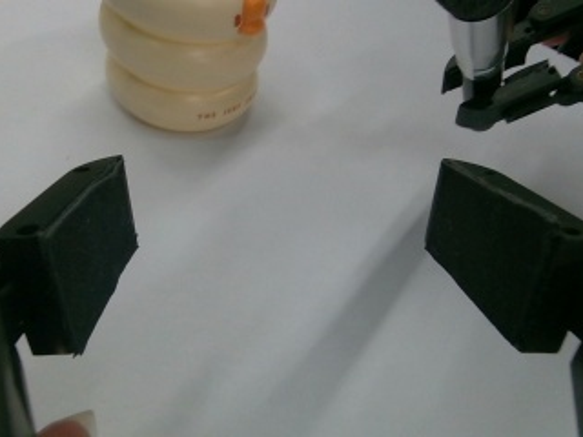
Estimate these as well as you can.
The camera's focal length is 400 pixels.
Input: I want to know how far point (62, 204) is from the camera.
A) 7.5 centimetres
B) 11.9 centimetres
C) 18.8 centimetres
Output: A
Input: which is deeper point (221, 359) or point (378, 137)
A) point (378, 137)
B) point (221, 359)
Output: A
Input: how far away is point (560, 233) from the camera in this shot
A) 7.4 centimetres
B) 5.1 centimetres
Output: A
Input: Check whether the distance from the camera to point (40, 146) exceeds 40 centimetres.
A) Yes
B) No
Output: B
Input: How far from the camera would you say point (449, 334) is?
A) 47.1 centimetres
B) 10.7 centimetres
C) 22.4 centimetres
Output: C
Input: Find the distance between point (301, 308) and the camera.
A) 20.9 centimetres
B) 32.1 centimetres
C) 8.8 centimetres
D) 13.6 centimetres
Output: A
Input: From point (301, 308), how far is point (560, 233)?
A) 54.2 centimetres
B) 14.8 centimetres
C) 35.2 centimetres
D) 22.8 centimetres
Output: B
